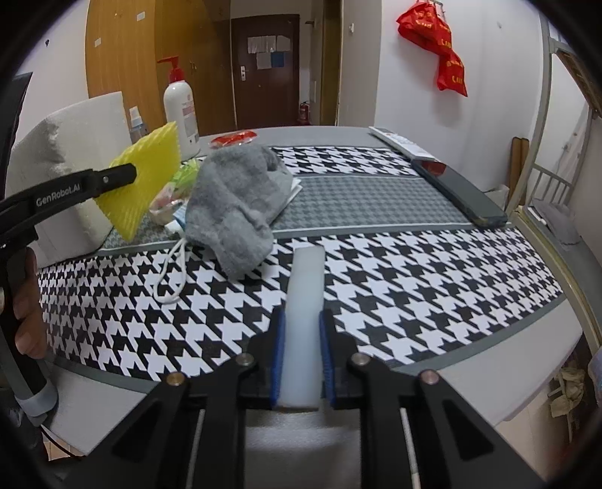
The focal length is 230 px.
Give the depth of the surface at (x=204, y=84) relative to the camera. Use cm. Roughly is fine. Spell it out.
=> one hundred sixty-three centimetres
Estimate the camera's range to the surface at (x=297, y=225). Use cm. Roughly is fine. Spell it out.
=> twenty centimetres
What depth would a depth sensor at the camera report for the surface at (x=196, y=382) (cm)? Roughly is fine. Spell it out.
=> six centimetres
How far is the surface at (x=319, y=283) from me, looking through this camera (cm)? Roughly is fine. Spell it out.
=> fourteen centimetres
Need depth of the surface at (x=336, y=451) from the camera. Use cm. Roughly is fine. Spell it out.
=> eight centimetres
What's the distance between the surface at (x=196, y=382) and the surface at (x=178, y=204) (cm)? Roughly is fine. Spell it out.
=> eighteen centimetres
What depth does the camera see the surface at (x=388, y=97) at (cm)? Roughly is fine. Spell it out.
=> one hundred one centimetres
